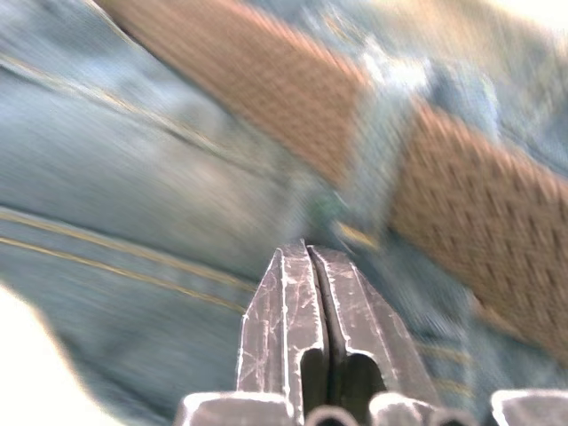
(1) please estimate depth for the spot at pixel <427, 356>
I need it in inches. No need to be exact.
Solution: 4 inches or so.
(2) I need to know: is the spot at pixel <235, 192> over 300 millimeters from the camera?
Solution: No.
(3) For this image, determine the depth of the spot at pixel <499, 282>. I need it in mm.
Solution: Roughly 82 millimeters.
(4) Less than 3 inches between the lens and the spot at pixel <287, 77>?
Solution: No.
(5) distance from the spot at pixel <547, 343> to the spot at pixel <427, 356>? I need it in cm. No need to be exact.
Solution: About 3 centimeters.
